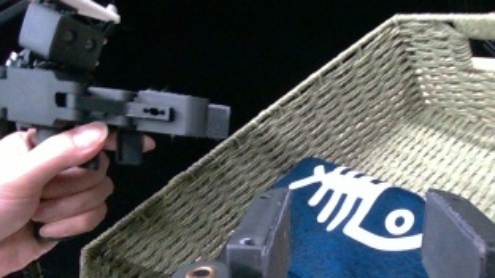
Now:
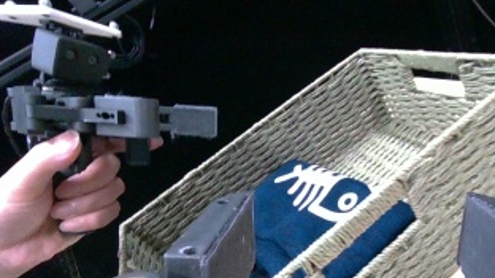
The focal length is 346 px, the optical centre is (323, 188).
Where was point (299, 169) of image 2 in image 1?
[321, 171]
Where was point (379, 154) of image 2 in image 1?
[417, 151]
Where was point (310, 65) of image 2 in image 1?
[307, 43]
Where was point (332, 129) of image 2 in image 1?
[356, 118]
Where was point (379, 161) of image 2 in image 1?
[418, 159]
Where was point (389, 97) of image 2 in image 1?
[428, 78]
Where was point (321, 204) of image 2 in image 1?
[362, 224]
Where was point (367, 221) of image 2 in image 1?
out of view
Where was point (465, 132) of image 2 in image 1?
out of view
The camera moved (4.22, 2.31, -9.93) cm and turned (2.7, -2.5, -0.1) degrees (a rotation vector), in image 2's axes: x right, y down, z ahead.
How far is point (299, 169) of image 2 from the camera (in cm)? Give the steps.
In image 1: (321, 171)
Lens distortion: small
Without the rotation = (321, 171) rotated by (-2.7, 2.5, 0.1) degrees = (336, 187)
Disparity in x = 336 - 299 = 37 px
Pixels from centre = 336 - 323 = 13 px
Depth = (focal length · move right - pixels from centre · move ahead) / disparity = (346 · 4.22 - 13 · (-9.93)) / 37 = (1460.12 - (-129.09)) / 37 = 1589.21 / 37 = 43.0 cm
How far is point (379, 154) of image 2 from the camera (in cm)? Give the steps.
In image 1: (417, 151)
Lens distortion: small
Without the rotation = (417, 151) rotated by (-2.7, 2.5, 0.1) degrees = (433, 167)
Disparity in x = 433 - 379 = 54 px
Pixels from centre = 433 - 323 = 110 px
Depth = (focal length · move right - pixels from centre · move ahead) / disparity = (346 · 4.22 - 110 · (-9.93)) / 54 = (1460.12 - (-1092.3)) / 54 = 2552.42 / 54 = 47.3 cm
